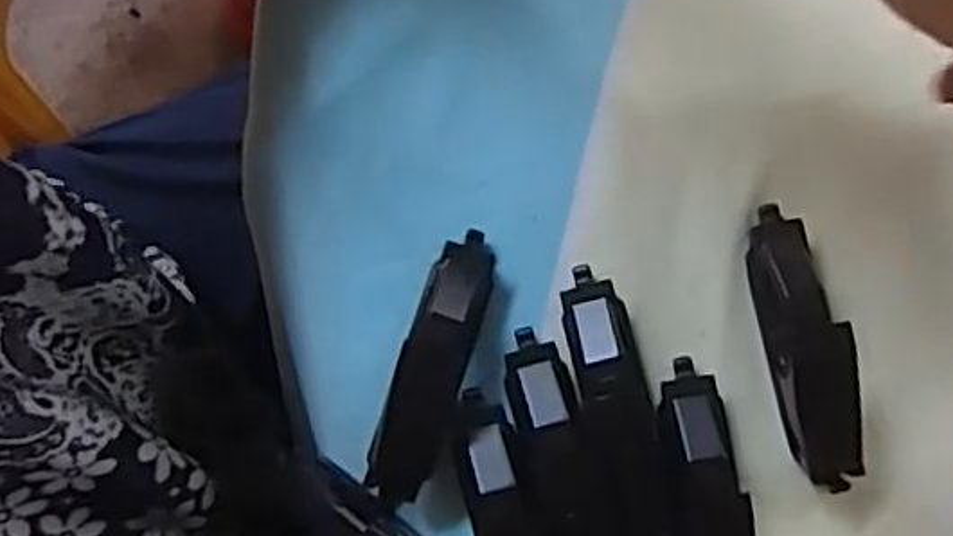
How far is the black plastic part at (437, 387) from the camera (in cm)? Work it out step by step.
Edge pixels: (475, 230), (390, 508)
Physical span ≈ 8.5 cm
Apparent span = √((475 − 390)² + (508 − 230)²) = 291 px
Focal length ≈ 1020 px
Depth = focal length × physical span / apparent span = 1020 × 8.5 / 291 = 29.8 cm
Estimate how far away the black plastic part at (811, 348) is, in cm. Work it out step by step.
Edge pixels: (770, 202), (841, 493)
Physical span ≈ 8.6 cm
Apparent span = √((841 − 770)² + (493 − 202)²) = 300 px
Depth = focal length × physical span / apparent span = 1020 × 8.6 / 300 = 29.2 cm
